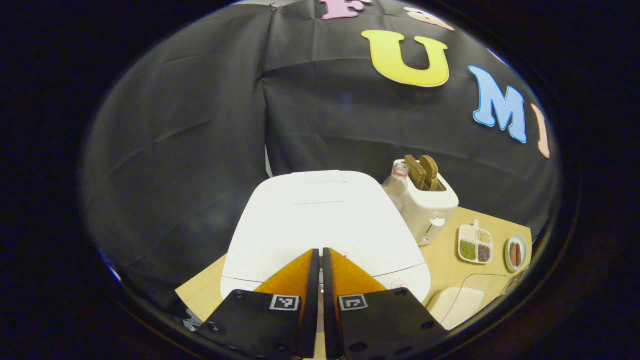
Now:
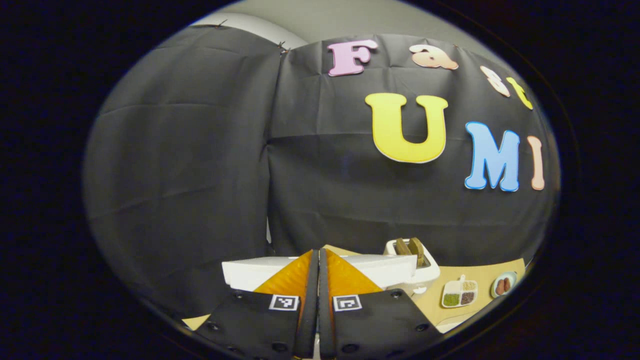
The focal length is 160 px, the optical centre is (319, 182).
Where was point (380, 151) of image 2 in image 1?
[381, 73]
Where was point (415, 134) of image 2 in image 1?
[417, 63]
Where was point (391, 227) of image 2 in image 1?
[397, 149]
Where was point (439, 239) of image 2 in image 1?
[449, 170]
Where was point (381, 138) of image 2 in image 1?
[381, 62]
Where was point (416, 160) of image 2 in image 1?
[420, 83]
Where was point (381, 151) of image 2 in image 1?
[382, 73]
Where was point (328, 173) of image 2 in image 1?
[327, 95]
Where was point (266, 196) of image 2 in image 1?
[264, 126]
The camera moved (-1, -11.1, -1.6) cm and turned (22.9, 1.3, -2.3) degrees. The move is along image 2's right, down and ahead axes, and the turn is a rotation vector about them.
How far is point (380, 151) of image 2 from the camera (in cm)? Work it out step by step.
Match in image 1: (381, 73)
Lens distortion: too large to triangulate
Depth by eye ≈ 61.5 cm
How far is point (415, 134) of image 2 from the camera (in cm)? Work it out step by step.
Match in image 1: (417, 63)
Lens distortion: too large to triangulate
Depth by eye ≈ 54.1 cm
